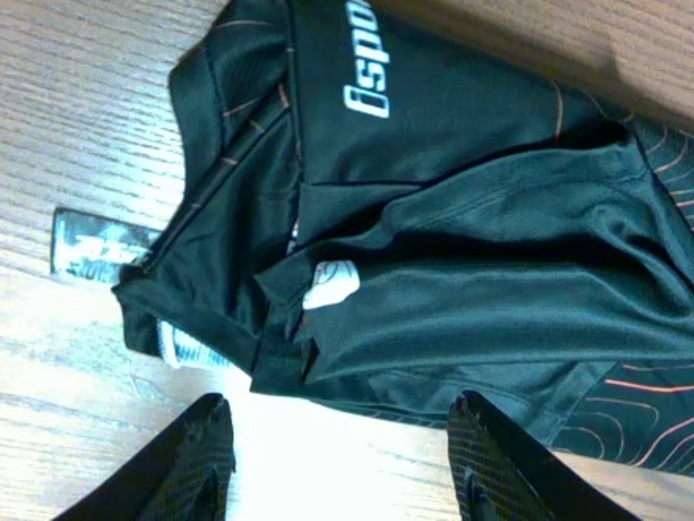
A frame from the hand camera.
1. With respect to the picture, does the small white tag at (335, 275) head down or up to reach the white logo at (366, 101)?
up
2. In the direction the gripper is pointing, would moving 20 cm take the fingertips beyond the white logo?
yes
